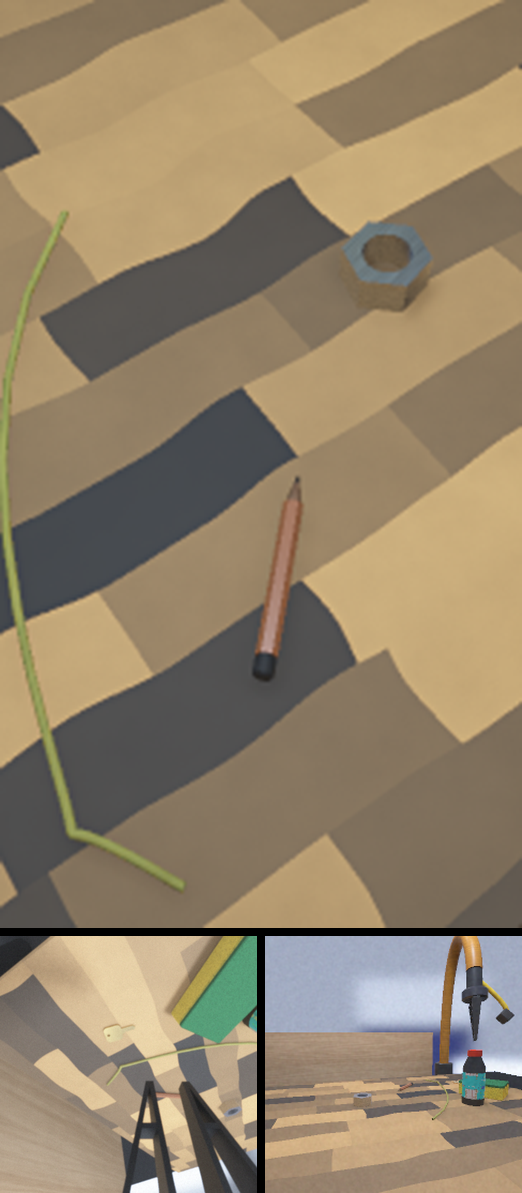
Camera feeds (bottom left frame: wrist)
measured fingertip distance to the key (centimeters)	14
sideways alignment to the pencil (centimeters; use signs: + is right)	+6
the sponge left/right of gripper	right
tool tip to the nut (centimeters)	37
